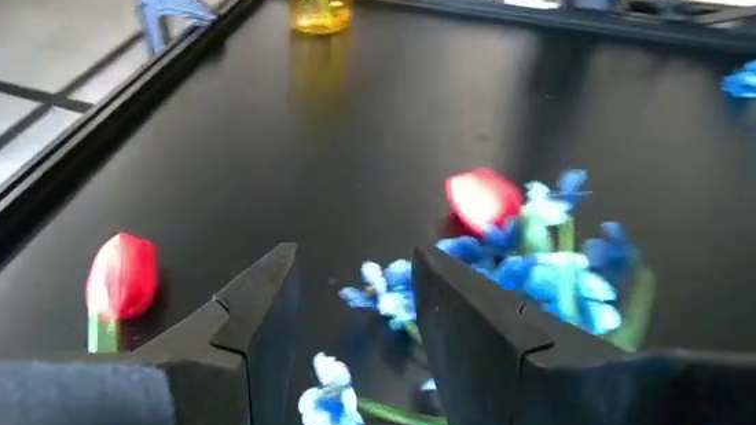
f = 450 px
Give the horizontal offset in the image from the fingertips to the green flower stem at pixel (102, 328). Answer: Left 12.0 cm
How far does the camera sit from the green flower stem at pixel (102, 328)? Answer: Approximately 22.2 cm
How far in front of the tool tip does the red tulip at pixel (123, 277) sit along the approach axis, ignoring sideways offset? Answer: Approximately 10.5 cm
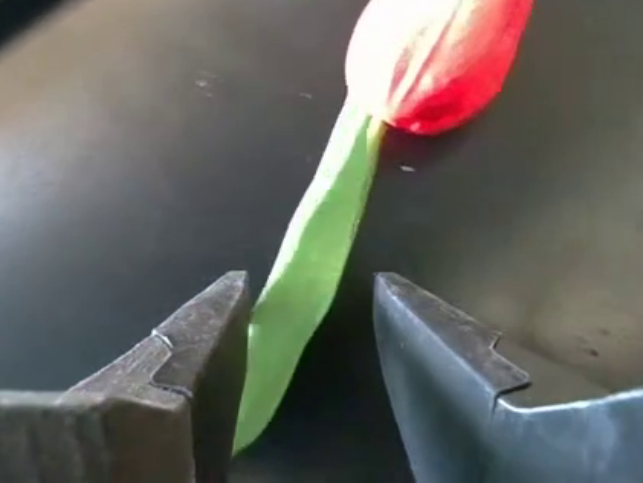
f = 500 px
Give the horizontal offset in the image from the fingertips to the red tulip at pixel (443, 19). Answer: Right 2.5 cm
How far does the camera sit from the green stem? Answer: Approximately 11.5 cm
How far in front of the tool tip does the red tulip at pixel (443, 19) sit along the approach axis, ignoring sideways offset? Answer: Approximately 1.2 cm
